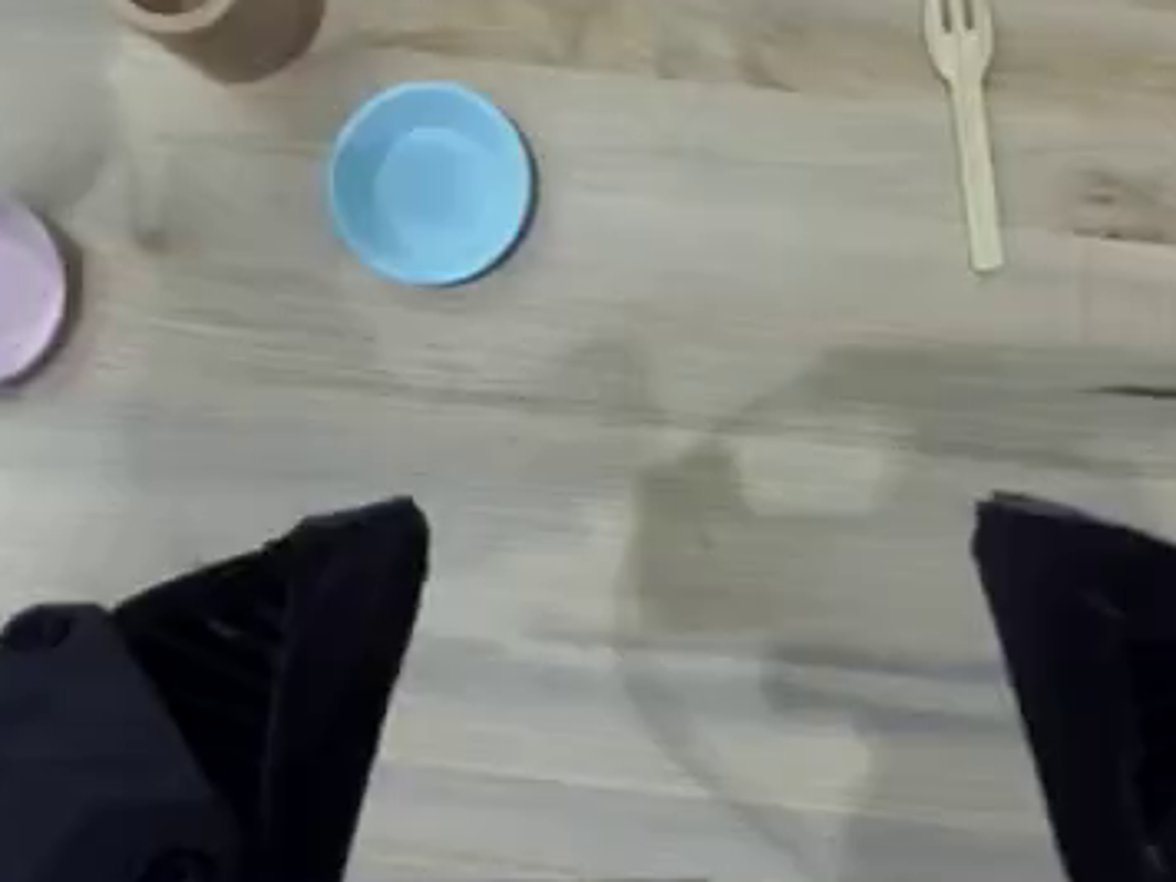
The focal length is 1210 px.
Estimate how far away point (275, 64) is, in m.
0.478
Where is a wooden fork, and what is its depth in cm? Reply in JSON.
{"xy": [959, 14], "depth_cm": 47.6}
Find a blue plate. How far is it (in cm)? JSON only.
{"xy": [431, 186], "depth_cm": 47.7}
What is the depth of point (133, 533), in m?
0.488
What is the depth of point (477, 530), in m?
0.487
